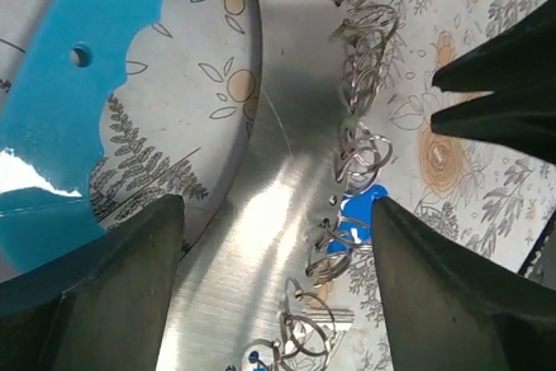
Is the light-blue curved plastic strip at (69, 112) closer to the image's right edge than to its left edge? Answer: No.
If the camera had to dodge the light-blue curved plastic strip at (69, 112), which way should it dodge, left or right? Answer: Right.
